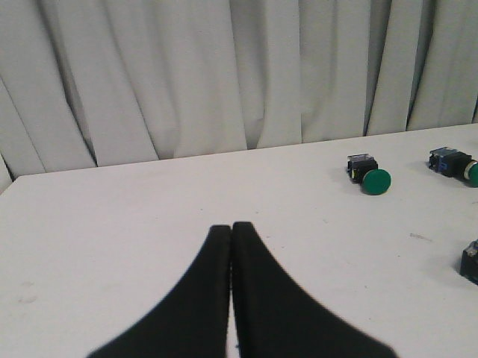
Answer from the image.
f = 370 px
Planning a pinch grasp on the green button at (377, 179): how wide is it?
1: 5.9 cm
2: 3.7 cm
2: 3.7 cm
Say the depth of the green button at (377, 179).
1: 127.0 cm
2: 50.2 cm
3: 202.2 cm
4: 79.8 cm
2: 50.2 cm
